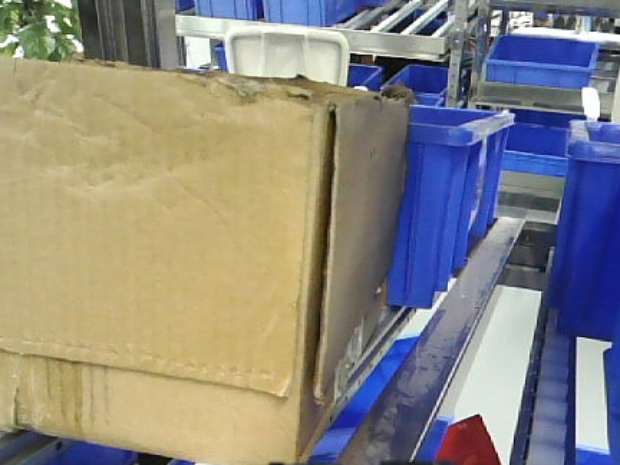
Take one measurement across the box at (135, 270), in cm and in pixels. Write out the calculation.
True size ≈ 20.5 cm
Opposite edges: (117, 445), (156, 70)
Size in the image = sqrt((156 - 117)^2 + (445 - 70)^2) = 377 px
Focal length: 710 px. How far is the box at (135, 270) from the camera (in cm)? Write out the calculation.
Distance = focal length * true size / size in the image = 710 * 20.5 / 377 = 38.6 cm
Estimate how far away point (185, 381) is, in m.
0.382
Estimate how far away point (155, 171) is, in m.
0.345
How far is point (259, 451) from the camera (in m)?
0.390
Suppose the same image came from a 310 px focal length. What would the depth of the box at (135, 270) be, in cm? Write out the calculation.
Distance = focal length * true size / size in the image = 310 * 20.5 / 377 = 16.9 cm
